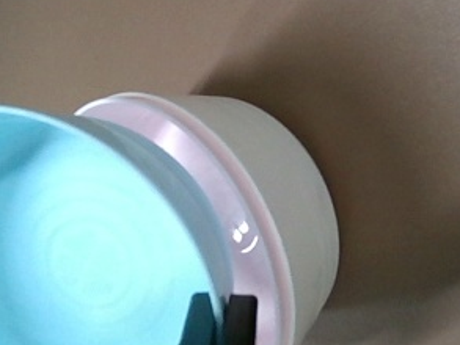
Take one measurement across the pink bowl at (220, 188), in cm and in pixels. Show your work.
Actual size ≈ 8.7 cm
Edges: (165, 98), (324, 302)
Size in pixels = √((324 − 165)² + (302 − 98)²) = 259 px
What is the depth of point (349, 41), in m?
0.202
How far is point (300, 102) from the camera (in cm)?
22.0
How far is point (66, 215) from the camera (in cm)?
19.2
